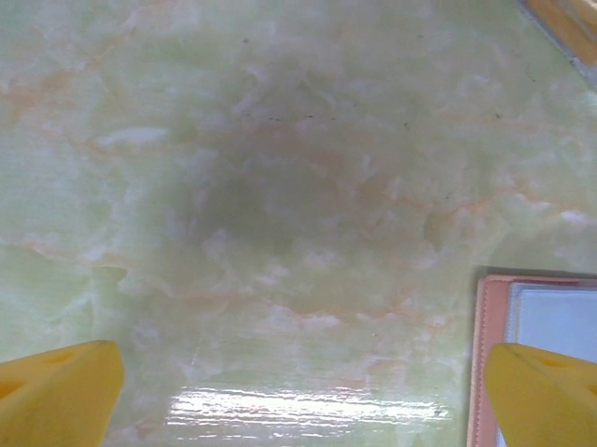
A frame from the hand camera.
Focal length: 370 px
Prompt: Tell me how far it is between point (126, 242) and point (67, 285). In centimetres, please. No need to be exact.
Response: 3

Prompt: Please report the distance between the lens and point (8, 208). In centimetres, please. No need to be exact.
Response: 16

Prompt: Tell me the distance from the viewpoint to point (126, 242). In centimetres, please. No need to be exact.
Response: 17

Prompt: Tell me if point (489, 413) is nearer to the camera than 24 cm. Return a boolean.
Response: True

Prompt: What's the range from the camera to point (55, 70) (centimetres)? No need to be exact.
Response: 16

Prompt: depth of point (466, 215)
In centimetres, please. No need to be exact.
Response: 19

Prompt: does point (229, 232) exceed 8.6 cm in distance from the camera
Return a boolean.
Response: True

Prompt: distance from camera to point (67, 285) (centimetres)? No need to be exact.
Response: 16

